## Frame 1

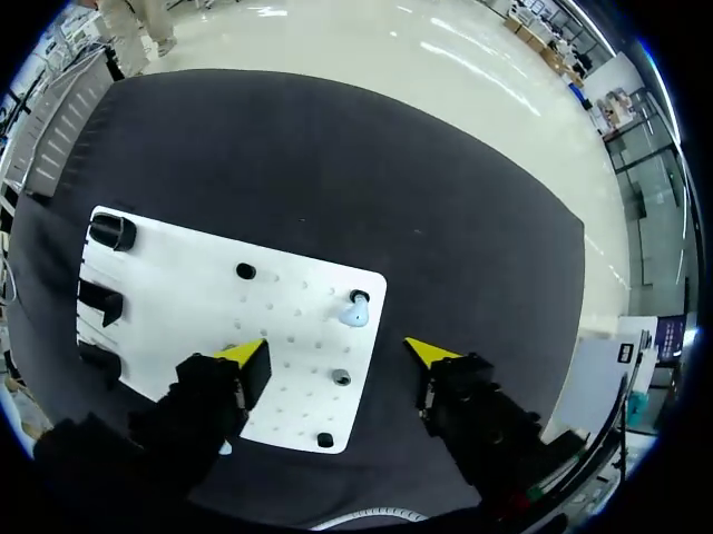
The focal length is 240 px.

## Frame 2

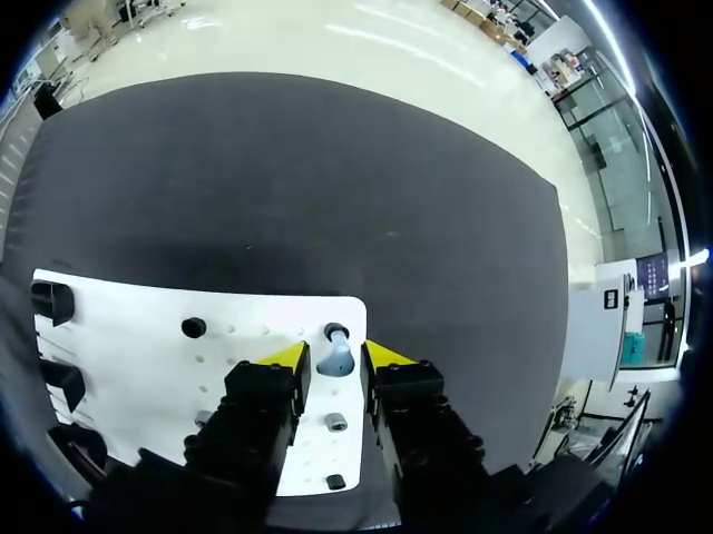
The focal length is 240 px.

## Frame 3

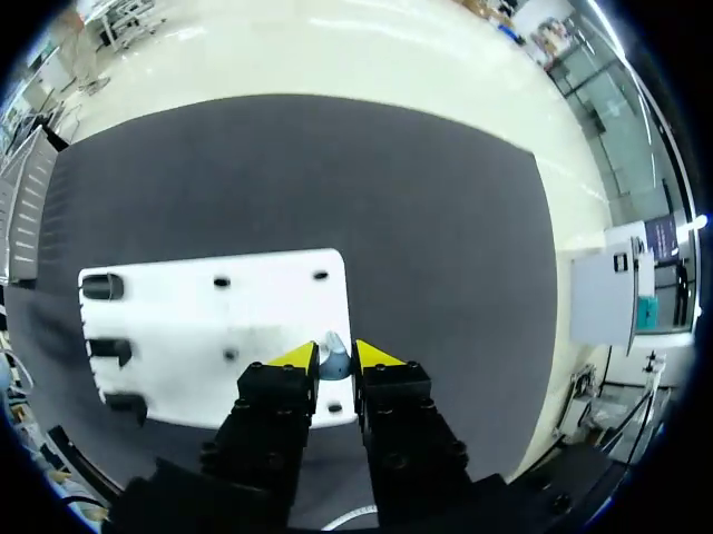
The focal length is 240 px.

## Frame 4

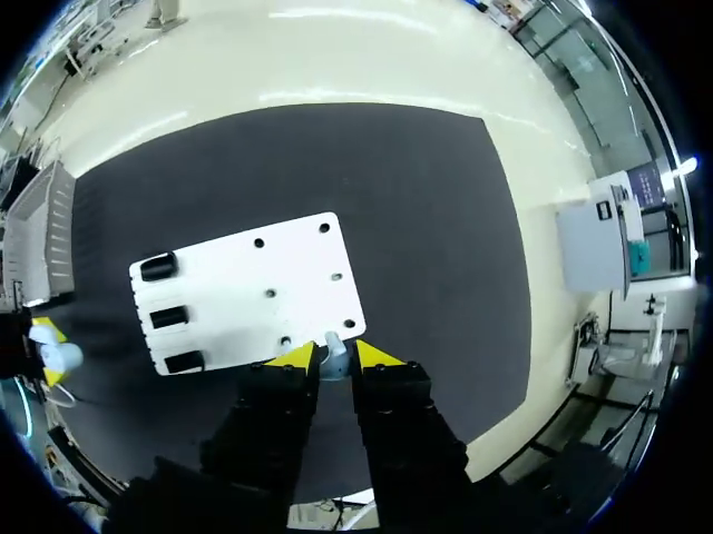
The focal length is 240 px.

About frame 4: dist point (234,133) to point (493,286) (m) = 0.475
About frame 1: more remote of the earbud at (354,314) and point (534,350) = point (534,350)
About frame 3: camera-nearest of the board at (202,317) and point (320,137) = board at (202,317)
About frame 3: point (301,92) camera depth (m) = 0.213
